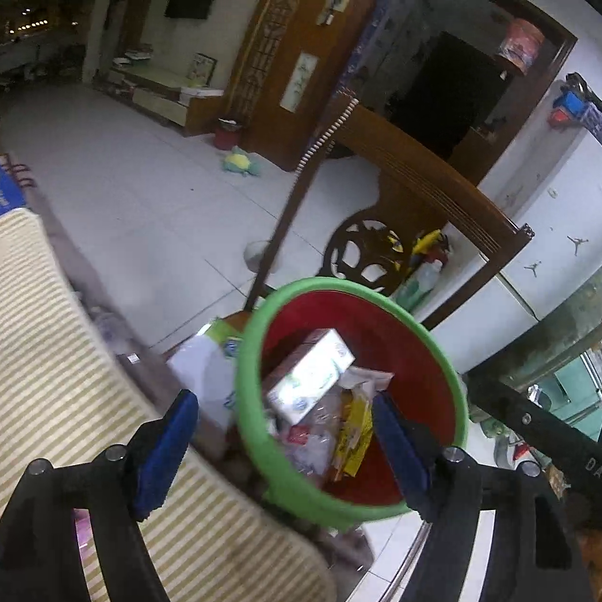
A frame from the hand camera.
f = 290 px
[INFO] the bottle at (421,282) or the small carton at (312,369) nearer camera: The small carton
